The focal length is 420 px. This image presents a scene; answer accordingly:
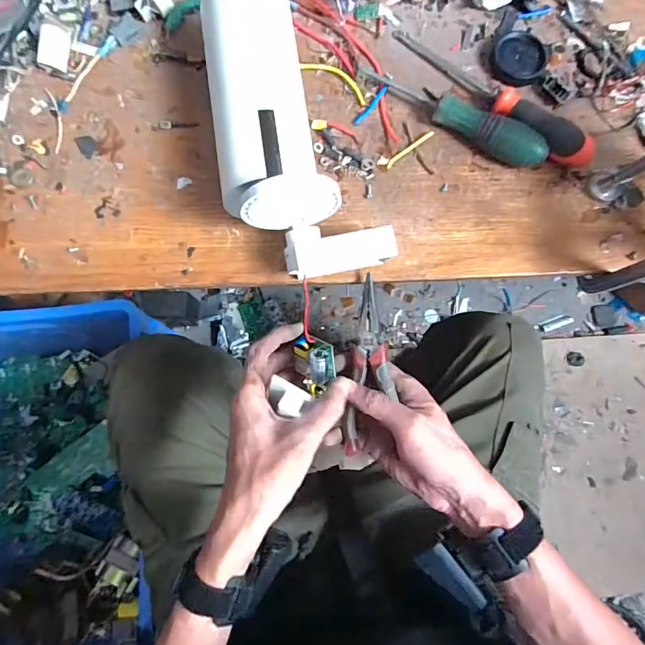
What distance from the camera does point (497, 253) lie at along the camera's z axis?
15.68 inches

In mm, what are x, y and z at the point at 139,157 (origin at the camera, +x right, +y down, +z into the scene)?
(-171, -153, 394)

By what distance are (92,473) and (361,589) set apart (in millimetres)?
658

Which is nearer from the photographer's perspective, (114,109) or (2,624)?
(114,109)

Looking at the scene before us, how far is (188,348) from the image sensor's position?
574mm

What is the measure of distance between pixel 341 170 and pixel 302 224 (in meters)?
0.086

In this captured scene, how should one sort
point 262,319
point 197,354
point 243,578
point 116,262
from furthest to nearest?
point 262,319 → point 197,354 → point 116,262 → point 243,578

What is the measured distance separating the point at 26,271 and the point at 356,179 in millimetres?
306

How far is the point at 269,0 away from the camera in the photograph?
36.4 centimetres

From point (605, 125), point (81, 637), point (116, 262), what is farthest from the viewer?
point (81, 637)

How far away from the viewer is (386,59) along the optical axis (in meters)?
0.428

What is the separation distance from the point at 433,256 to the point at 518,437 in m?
0.255

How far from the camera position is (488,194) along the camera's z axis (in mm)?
407

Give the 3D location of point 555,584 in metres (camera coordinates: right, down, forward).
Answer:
(0.177, 0.199, 0.322)

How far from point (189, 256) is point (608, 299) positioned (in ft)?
3.932

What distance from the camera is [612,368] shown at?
3.599 feet

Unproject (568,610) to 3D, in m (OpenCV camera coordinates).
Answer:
(0.183, 0.214, 0.315)

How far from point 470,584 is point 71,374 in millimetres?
911

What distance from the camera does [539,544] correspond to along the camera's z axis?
32.9cm

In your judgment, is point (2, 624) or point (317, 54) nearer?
point (317, 54)

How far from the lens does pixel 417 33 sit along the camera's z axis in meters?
0.437

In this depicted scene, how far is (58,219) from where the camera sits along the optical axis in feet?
1.246

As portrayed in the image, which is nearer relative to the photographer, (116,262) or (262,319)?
(116,262)
